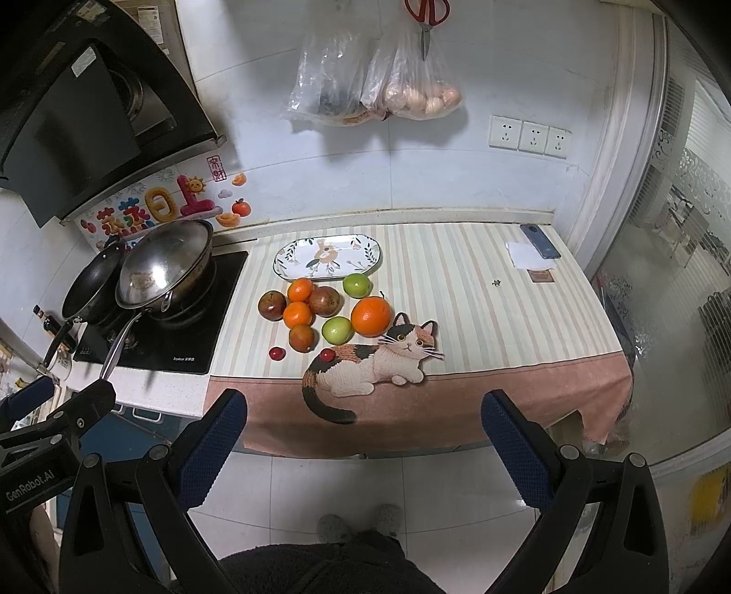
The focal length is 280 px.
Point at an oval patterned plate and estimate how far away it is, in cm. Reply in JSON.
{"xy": [333, 256], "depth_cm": 73.8}
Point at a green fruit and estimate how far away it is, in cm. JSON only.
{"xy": [336, 331], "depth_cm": 55.5}
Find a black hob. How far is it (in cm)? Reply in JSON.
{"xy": [158, 345], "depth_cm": 60.8}
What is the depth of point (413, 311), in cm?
61.8
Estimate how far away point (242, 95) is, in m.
0.48
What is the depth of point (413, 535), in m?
0.90
